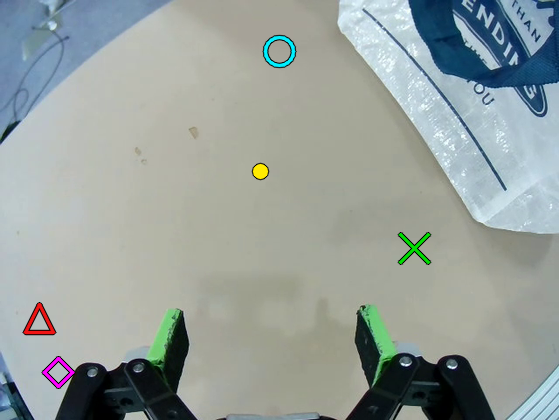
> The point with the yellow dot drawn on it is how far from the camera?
0.270 meters.
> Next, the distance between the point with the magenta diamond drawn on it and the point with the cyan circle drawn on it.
0.421 meters.
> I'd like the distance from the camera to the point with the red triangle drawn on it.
0.270 meters.
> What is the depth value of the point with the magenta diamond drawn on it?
0.261 meters.
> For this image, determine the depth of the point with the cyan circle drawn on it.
0.283 meters.
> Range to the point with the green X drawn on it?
0.251 meters.
